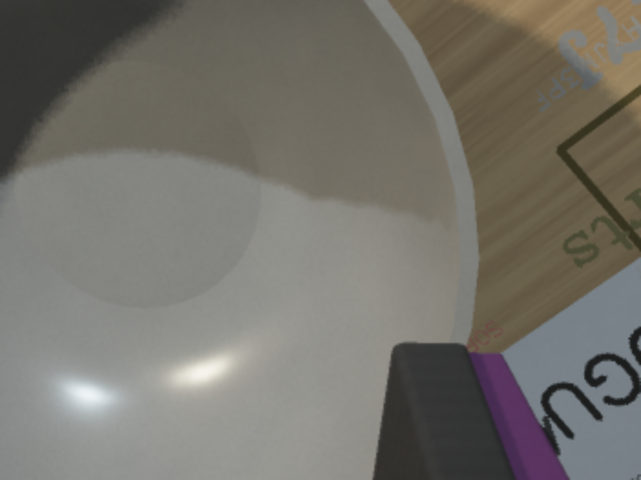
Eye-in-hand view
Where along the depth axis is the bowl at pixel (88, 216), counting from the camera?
25.3 centimetres.
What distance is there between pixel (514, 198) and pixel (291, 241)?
4.8 centimetres.
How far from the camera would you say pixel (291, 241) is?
24.9 centimetres.
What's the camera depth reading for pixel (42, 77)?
24.4 centimetres.
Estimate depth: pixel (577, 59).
23.8 centimetres.
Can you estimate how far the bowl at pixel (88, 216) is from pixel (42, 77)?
3.3 centimetres.
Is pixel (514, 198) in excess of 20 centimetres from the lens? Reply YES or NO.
YES.
